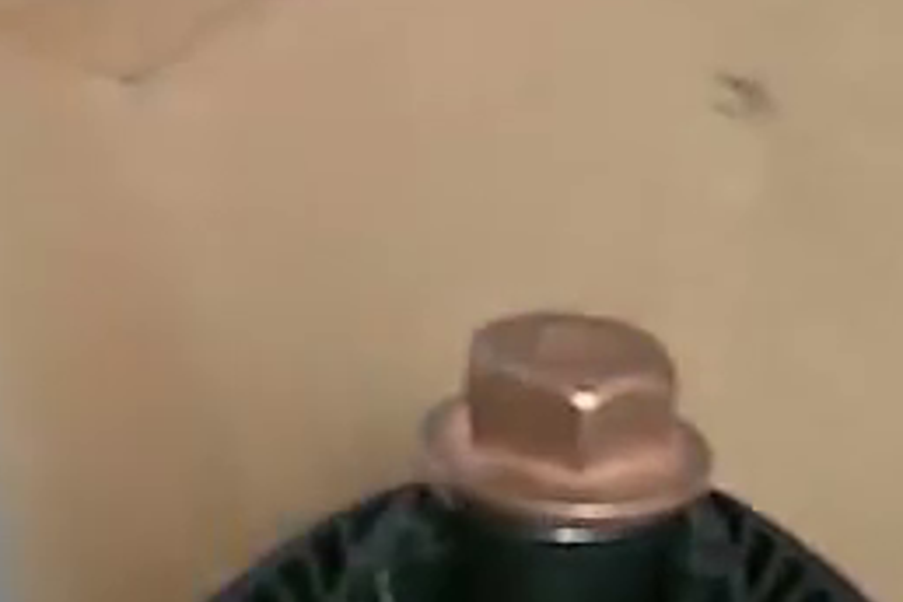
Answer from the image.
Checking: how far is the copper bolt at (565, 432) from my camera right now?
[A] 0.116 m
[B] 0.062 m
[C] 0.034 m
A
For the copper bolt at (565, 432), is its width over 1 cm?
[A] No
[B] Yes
B
